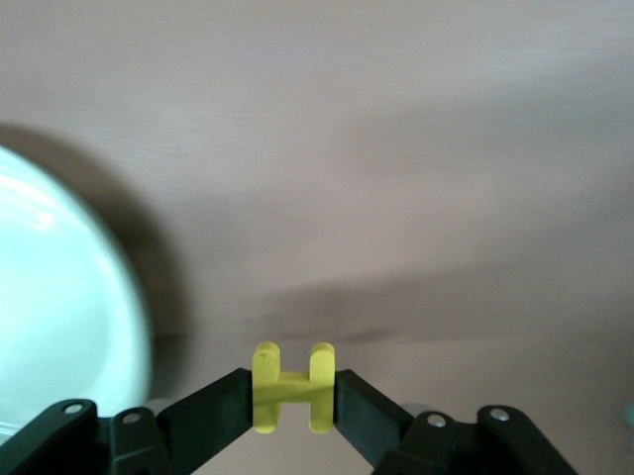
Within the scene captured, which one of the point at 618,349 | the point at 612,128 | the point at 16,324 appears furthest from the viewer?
the point at 16,324

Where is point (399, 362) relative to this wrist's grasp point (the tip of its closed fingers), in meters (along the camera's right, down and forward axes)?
(0.052, 0.002, 0.038)

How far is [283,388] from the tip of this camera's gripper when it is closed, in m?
0.03

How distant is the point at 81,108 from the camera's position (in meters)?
0.18

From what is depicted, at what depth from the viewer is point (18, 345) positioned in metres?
0.22

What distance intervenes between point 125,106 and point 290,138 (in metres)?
0.08

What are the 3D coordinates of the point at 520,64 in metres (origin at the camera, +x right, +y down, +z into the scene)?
(0.086, -0.076, 0.163)

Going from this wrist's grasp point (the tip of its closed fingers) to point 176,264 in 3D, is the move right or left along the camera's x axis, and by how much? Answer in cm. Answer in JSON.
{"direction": "left", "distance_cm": 6.4}

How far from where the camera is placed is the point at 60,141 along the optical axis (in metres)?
0.19

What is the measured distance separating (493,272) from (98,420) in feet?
0.56

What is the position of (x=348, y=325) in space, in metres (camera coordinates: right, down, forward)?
(0.015, 0.043, 0.200)

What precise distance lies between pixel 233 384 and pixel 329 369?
3.3 centimetres

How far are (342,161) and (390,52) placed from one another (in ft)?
0.17

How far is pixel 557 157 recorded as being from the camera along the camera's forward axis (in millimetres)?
171

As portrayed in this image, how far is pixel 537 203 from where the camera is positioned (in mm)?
177

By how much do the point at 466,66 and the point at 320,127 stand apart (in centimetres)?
6.8

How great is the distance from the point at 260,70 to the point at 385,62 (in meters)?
0.06

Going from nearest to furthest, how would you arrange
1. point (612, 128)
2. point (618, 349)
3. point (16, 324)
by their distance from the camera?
1. point (612, 128)
2. point (618, 349)
3. point (16, 324)

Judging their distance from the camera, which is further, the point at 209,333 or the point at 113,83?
the point at 209,333

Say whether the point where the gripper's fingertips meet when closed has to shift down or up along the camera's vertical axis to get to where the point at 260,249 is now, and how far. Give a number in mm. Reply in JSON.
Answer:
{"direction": "up", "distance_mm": 58}

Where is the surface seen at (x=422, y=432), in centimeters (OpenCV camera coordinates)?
(2.8, 5.2, 10.4)

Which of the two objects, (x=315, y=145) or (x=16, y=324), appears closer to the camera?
(x=315, y=145)

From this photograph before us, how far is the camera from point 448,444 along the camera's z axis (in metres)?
0.10

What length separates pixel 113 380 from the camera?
209mm

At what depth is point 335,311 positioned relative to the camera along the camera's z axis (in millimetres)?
199

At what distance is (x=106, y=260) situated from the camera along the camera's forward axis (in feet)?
0.56

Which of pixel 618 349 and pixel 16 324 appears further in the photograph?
pixel 16 324
